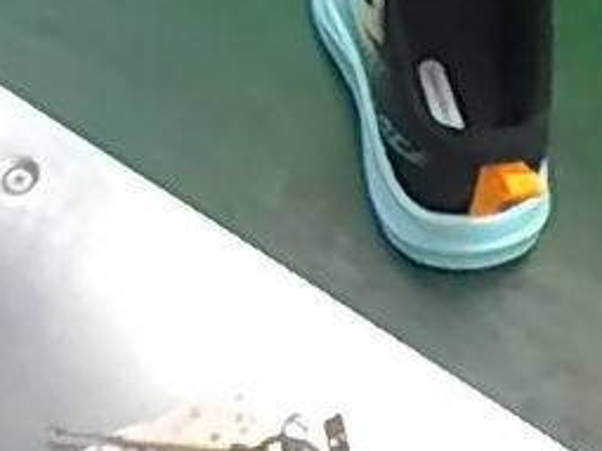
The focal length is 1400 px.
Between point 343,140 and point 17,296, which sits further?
point 343,140

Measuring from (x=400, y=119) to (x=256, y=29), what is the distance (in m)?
0.114

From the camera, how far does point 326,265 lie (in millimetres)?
602

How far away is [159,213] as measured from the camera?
0.572 metres

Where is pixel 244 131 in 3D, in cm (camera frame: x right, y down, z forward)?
(-2.6, -4.3, 63.9)

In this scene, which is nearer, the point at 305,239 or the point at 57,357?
the point at 57,357

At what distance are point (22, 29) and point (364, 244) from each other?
0.669ft

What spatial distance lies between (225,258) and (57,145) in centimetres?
9.0

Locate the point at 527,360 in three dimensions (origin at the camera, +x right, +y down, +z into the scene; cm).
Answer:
(9.4, 5.6, 59.0)

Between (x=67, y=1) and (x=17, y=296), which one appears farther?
(x=67, y=1)

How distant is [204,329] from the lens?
552mm

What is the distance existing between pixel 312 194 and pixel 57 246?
0.382ft

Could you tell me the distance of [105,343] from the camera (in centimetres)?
55.0

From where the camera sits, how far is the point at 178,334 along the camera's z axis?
551 millimetres

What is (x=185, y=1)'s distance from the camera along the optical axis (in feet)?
2.187

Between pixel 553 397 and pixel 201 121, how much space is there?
20.2 centimetres

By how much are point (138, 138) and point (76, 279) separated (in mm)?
115

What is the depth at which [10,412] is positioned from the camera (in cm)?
54.2

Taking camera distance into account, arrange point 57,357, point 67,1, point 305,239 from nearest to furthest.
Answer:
point 57,357
point 305,239
point 67,1

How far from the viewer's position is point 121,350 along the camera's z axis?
0.548m

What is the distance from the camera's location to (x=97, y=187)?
1.905 ft

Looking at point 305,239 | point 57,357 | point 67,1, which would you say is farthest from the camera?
point 67,1

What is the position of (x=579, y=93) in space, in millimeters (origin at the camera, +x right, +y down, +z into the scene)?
(124, -59, 644)
